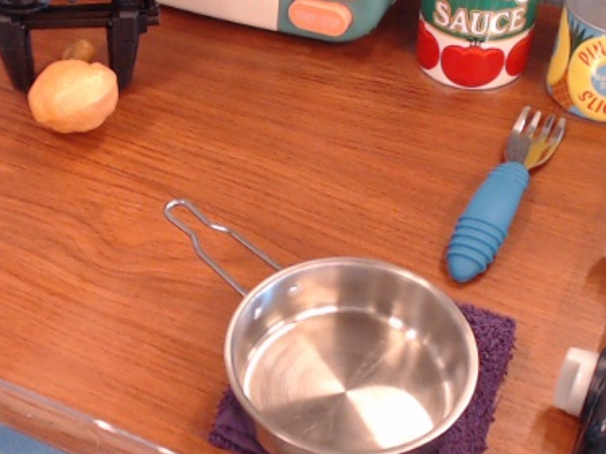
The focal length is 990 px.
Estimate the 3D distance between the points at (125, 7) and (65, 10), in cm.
3.4
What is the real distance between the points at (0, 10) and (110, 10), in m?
0.059
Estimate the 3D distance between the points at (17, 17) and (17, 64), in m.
0.027
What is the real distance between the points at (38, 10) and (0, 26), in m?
0.023
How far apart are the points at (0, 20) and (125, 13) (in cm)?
6.7
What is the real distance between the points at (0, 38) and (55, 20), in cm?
3.2
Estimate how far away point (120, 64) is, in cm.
56.0
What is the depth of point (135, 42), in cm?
55.1
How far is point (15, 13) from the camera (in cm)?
53.9
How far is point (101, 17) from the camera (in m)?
0.549
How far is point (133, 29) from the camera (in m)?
0.546
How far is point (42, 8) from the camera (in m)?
0.545
